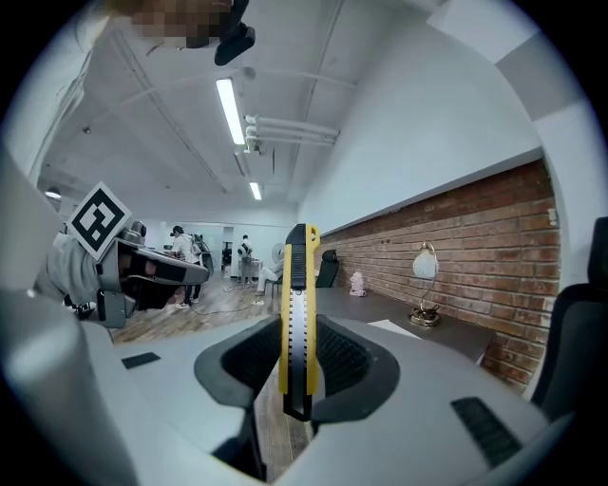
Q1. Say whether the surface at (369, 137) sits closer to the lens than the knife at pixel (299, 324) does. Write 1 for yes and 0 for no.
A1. 0

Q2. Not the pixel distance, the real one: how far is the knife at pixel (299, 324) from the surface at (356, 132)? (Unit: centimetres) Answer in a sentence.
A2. From the knife at pixel (299, 324) to the surface at (356, 132) it is 186.8 cm.

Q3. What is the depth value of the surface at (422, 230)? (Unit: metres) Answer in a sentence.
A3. The camera sees the surface at (422, 230) at a depth of 0.751 m.

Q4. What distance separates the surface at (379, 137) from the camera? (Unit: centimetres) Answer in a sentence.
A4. The surface at (379, 137) is at a depth of 93.4 cm.

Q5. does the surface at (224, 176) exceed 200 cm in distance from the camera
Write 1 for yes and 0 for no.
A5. 1

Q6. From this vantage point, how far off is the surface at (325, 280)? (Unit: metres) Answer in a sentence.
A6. Along the camera's viewing axis, the surface at (325, 280) is 1.866 m out.

